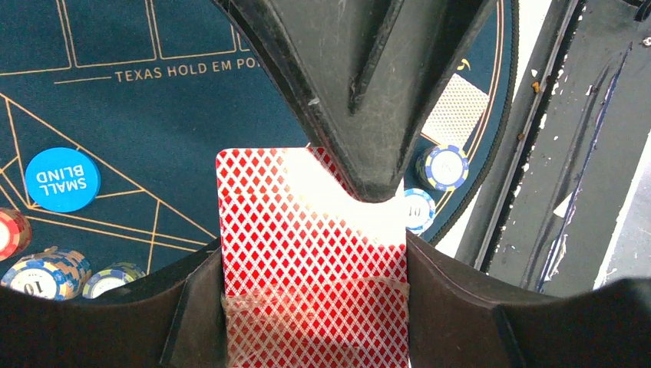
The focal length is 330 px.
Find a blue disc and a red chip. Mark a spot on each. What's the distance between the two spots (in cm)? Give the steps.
Blue disc: at (61, 172), depth ≈ 25.0 cm
Red chip: at (14, 224), depth ≈ 24.1 cm
Gap in the image plane ≈ 4.7 cm
Depth gap = 25.0 − 24.1 = 0.9 cm
Total distance = √(gap in the image plane² + depth gap²) = √(4.7² + 0.9²) = 4.8 cm
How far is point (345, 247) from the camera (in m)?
0.112
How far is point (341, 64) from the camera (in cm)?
8.6
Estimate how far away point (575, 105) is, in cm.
32.8
